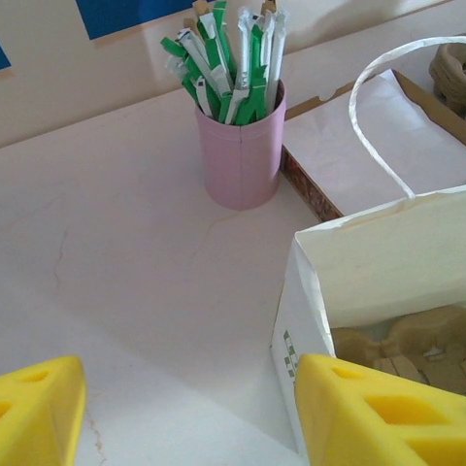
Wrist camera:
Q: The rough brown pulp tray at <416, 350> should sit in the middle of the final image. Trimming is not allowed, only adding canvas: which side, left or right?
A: right
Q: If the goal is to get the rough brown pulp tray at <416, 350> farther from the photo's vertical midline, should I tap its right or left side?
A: left
